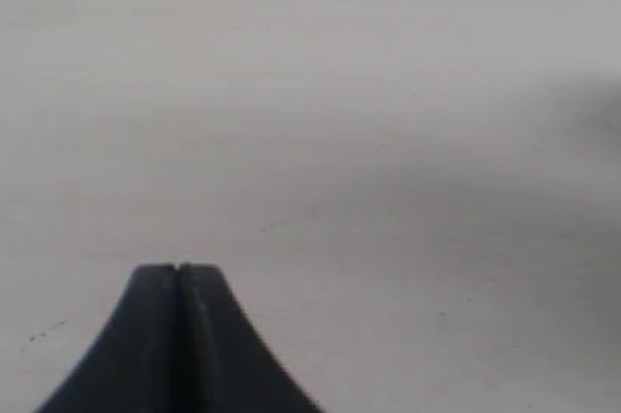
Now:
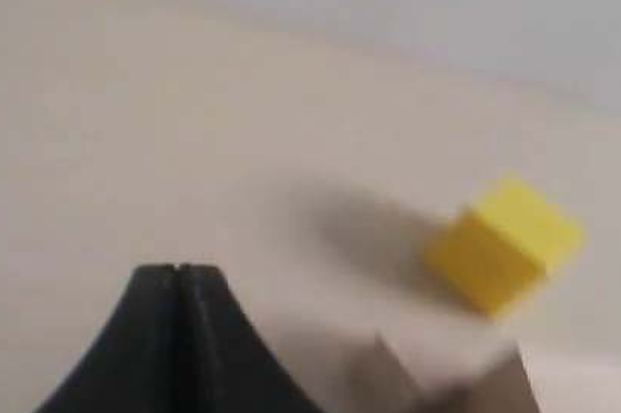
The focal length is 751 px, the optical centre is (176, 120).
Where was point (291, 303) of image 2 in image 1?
[579, 186]
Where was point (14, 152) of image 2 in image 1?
[245, 100]
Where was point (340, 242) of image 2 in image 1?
[620, 128]
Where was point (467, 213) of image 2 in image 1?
out of view
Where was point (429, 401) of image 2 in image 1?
out of view
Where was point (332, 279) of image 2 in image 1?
out of view
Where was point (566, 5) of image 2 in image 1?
out of view
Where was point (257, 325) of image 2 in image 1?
[544, 208]
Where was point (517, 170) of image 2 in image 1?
out of view
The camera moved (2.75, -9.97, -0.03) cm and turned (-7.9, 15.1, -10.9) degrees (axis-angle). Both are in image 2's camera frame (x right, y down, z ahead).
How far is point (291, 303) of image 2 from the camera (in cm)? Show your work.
In image 1: (579, 186)
Lens distortion: small
Without the rotation = (579, 186) rotated by (7.9, -15.1, 10.9) degrees = (342, 131)
Parallax in y = 131 - 303 = -172 px
Pixels from centre = 131 - 120 = 11 px
Depth = (focal length * move down - pixels from centre * move ahead) / parallax = (751 * (-9.97) - 11 * (-0.03)) / (-172) = (-7487.47 - (-0.33)) / (-172) = -7487.14 / (-172) = 43.5 cm
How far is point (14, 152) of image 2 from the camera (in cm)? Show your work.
In image 1: (245, 100)
Lens distortion: small
Without the rotation = (245, 100) rotated by (7.9, -15.1, 10.9) degrees = (59, -11)
Parallax in y = -11 - 152 = -163 px
Pixels from centre = -11 - 120 = -131 px
Depth = (focal length * move down - pixels from centre * move ahead) / parallax = (751 * (-9.97) - (-131) * (-0.03)) / (-163) = (-7487.47 - 3.93) / (-163) = -7491.4 / (-163) = 46.0 cm
